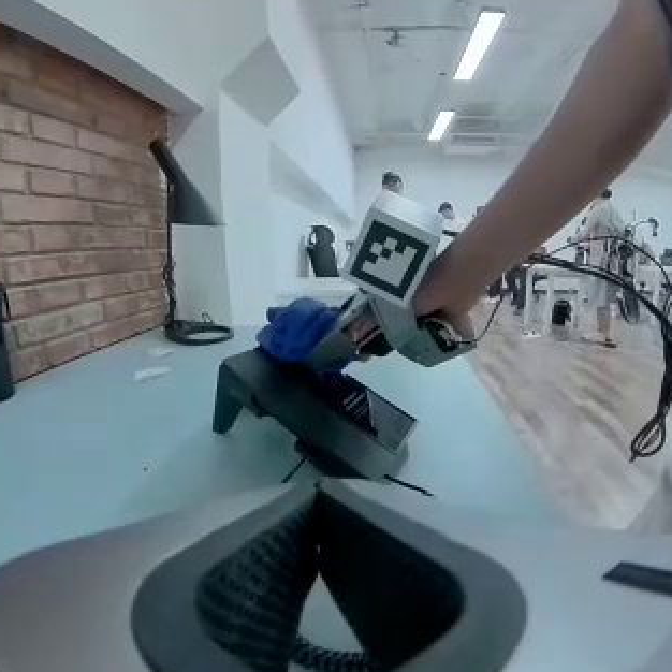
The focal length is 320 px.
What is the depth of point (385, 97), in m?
4.204
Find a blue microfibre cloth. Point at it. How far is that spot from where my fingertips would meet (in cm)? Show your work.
Where the fingertips would meet: pixel (337, 466), depth ≈ 11.0 cm
Blue microfibre cloth: pixel (297, 325), depth ≈ 34.1 cm
Forward = object depth − fingertip depth = 34.1 − 11.0 = 23.1 cm
Right of the fingertips ≈ -2.7 cm
Down from the fingertips ≈ -4.5 cm
Total distance = √(forward² + right² + down²) = √(23.1² + (-2.7)² + (-4.5)²) = 23.7 cm
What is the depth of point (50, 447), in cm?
31.2
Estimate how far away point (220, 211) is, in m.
0.928
